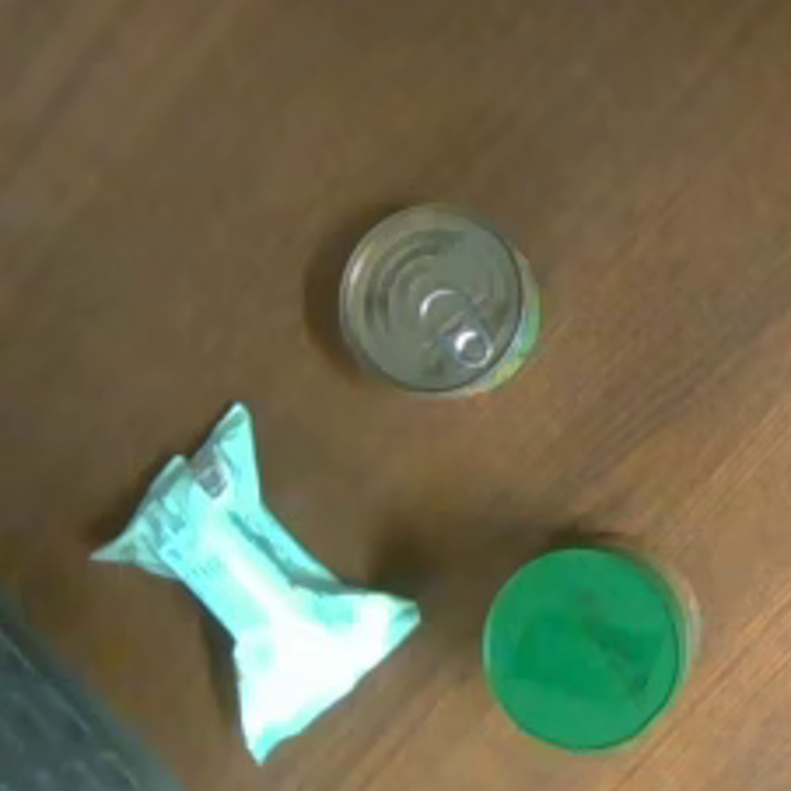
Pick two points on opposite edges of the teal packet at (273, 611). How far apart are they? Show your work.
Real span ≈ 11.7 cm
Edge pixels: (157, 476), (344, 694)
Span in pixels = sqrt((344 - 157)^2 + (694 - 476)^2) = 287 px
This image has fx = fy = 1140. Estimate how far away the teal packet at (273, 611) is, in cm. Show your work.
Distance from the camera = focal length * real span / span in pixels = 1140 * 11.7 / 287 = 46.5 cm
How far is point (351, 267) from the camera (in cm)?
45.0
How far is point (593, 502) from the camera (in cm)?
45.9
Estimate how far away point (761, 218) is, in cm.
46.0
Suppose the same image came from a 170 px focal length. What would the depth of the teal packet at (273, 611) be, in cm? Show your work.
Distance from the camera = focal length * real span / span in pixels = 170 * 11.7 / 287 = 6.9 cm
